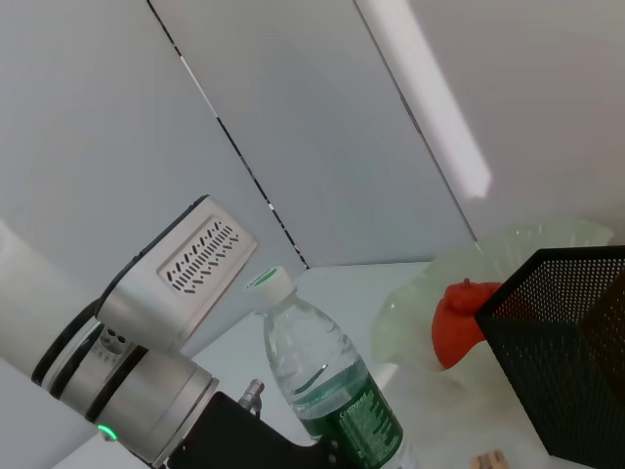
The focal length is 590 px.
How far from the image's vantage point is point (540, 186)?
0.577m

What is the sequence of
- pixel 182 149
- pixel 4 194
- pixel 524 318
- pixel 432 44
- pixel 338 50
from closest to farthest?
pixel 524 318
pixel 432 44
pixel 338 50
pixel 4 194
pixel 182 149

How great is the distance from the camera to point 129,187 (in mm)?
893

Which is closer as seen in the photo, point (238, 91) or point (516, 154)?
point (516, 154)

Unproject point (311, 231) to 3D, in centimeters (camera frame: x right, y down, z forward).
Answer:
(-1.3, -0.8, 95.3)

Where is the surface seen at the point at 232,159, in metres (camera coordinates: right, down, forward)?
(-0.142, -0.125, 0.974)

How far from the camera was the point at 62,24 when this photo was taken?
2.794ft

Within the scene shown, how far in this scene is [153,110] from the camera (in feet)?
2.996

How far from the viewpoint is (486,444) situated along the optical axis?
41.2 centimetres

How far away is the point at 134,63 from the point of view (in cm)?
90.0

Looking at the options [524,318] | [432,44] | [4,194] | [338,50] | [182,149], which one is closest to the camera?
[524,318]

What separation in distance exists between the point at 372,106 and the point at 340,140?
91 millimetres

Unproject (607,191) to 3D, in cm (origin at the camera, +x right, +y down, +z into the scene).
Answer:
(25.5, -3.9, 52.7)

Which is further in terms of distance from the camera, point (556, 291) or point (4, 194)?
point (4, 194)

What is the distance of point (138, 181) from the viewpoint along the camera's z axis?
0.900 m

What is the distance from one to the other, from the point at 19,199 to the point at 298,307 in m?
0.592

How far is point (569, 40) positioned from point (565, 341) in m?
0.282

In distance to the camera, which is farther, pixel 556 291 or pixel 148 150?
pixel 148 150

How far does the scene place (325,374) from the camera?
1.275 feet

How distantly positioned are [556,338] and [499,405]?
154 mm

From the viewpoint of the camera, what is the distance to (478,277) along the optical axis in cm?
58.2

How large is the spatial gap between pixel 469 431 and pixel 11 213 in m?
0.677

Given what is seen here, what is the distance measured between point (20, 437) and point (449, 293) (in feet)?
2.138
